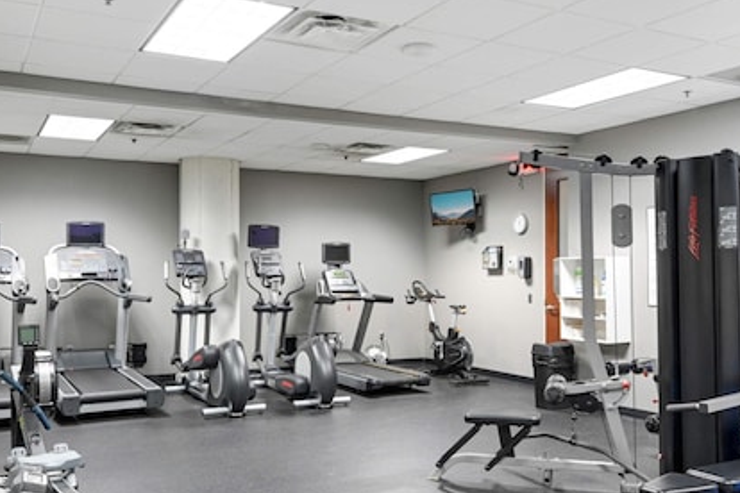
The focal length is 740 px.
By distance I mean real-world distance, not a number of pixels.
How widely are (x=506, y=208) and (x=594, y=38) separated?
15.2 ft

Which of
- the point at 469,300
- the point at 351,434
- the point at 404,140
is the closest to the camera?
the point at 351,434

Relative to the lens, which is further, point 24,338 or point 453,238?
point 453,238

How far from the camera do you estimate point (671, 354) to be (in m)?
4.19

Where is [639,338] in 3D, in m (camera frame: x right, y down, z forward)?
(2.58, 0.88, 6.94)

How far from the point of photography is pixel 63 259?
26.0 feet

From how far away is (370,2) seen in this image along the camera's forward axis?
13.0 ft

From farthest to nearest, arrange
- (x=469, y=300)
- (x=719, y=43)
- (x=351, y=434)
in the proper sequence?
(x=469, y=300) > (x=351, y=434) > (x=719, y=43)

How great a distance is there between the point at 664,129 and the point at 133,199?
610 cm

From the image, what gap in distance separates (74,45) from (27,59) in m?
0.55

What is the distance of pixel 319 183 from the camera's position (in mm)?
10162

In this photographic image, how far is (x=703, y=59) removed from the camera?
4.89m

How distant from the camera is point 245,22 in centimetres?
436

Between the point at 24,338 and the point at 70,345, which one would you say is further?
the point at 70,345

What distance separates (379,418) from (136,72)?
142 inches

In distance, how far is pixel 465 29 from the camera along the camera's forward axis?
4367 millimetres

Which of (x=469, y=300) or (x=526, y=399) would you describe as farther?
(x=469, y=300)

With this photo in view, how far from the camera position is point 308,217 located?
1005cm

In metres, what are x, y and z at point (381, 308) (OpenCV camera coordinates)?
(0.17, 0.87, 10.41)

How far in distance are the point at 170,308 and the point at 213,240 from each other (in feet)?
4.16

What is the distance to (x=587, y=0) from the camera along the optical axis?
3.89 metres

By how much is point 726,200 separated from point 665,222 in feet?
1.20

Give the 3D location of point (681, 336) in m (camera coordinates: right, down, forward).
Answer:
(1.80, 0.52, 4.17)
